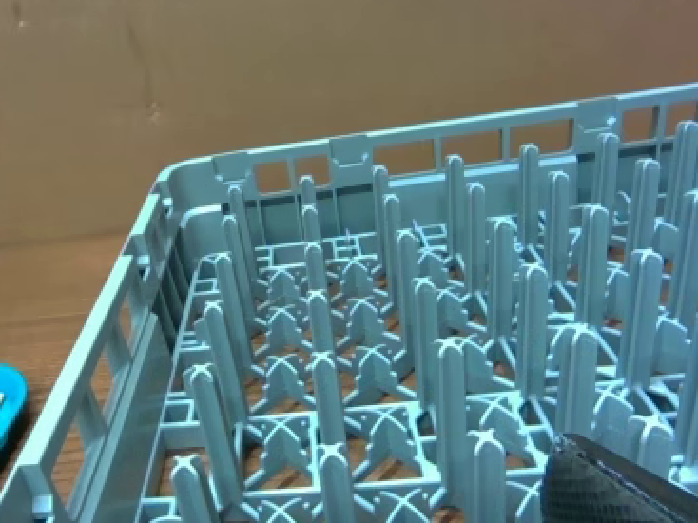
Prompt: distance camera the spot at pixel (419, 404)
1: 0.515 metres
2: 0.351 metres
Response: 2

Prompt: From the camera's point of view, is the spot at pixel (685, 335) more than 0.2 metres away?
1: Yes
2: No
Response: 1

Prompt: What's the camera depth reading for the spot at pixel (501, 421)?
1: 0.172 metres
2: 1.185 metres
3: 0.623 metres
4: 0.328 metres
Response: 4

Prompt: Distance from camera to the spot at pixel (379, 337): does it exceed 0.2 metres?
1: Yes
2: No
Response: 1

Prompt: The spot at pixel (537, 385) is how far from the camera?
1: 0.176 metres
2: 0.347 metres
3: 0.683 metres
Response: 2

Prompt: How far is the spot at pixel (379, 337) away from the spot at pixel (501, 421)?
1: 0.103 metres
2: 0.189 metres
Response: 1

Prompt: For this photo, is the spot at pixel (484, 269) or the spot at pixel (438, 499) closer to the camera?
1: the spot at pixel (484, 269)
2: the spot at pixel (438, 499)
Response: 2

